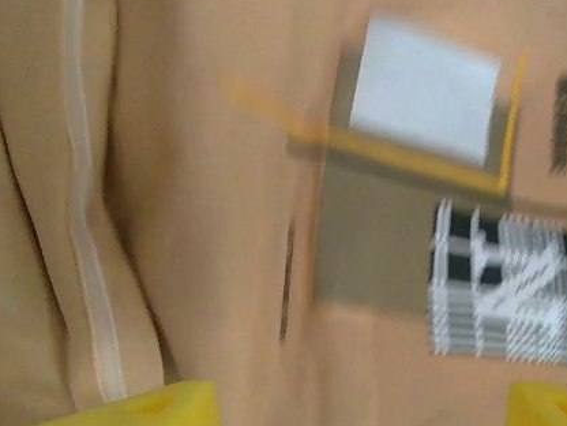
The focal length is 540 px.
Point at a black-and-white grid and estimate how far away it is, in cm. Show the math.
Location: (509, 276)
Edges: (507, 358), (519, 217)
Apparent span = √((519 - 507)² + (358 - 217)²) = 142 px
Physical span ≈ 5.9 cm
Distance = focal length × physical span / apparent span = 540 × 5.9 / 142 = 22.4 cm
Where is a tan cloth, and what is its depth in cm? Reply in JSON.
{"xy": [85, 11], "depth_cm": 16.2}
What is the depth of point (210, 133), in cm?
17.7
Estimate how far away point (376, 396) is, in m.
0.18
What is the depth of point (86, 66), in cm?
16.1
